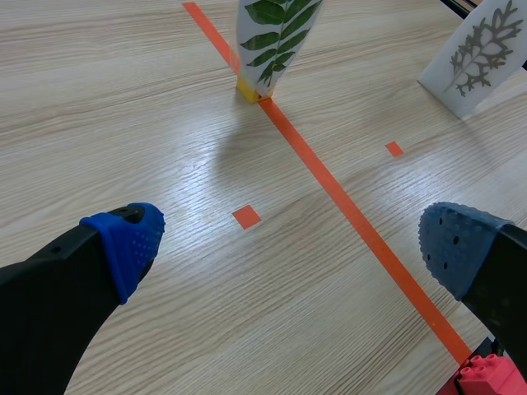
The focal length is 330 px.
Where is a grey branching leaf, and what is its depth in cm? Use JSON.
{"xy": [486, 49], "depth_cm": 39.7}
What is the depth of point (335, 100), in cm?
41.1
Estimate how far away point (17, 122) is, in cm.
30.0
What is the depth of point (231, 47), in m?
0.415
